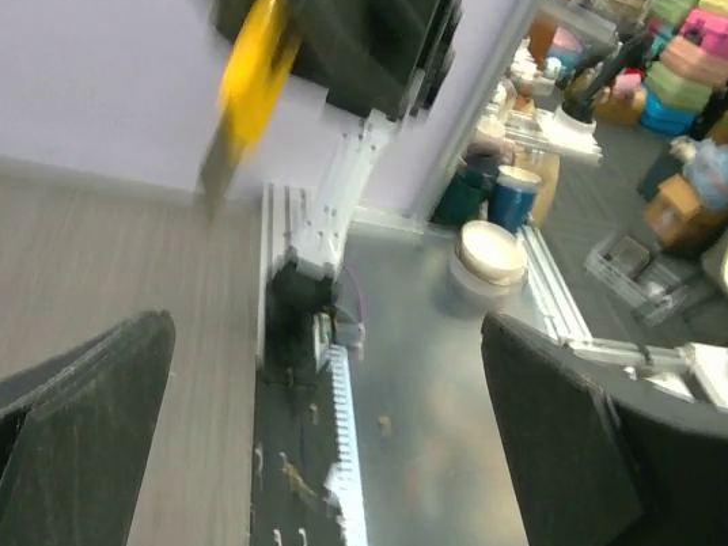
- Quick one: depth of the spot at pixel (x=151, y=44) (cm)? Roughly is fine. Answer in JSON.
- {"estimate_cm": 72}
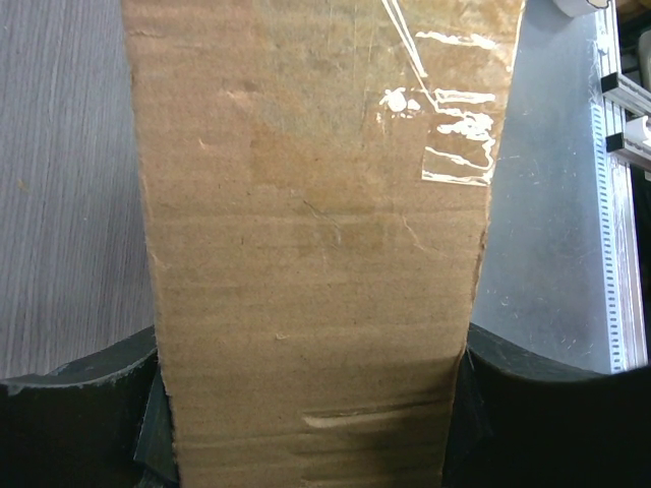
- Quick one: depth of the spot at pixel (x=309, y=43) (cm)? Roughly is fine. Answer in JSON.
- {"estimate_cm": 6}
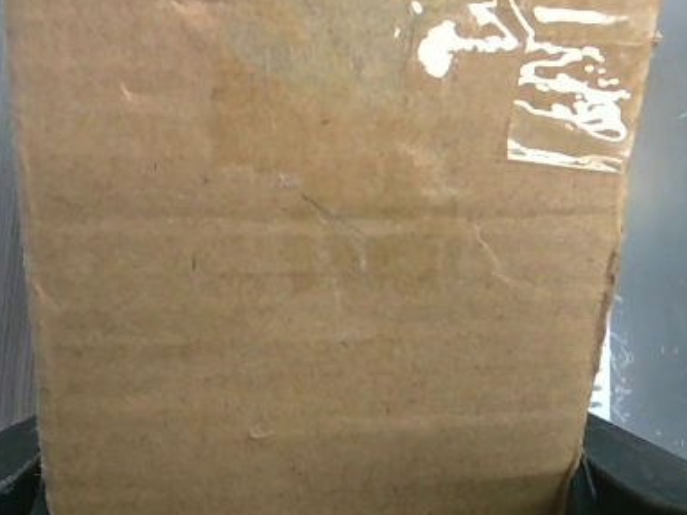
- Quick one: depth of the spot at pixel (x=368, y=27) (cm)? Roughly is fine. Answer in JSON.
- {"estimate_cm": 7}
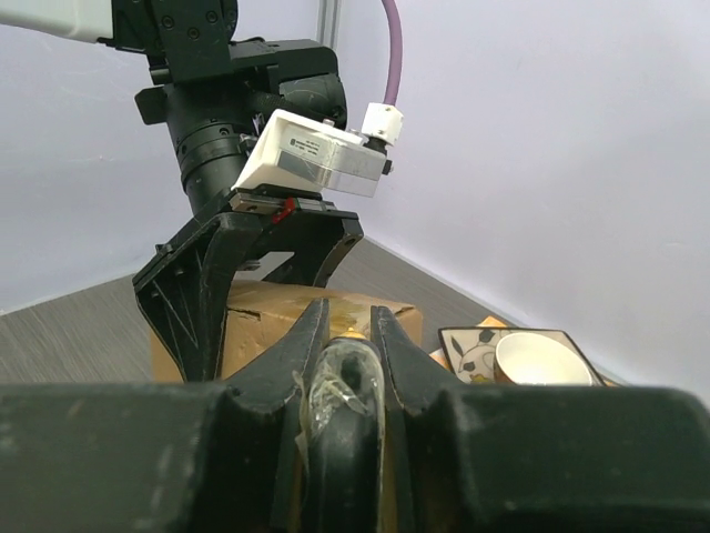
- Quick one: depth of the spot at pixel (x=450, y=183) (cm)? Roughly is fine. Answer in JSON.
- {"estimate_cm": 77}
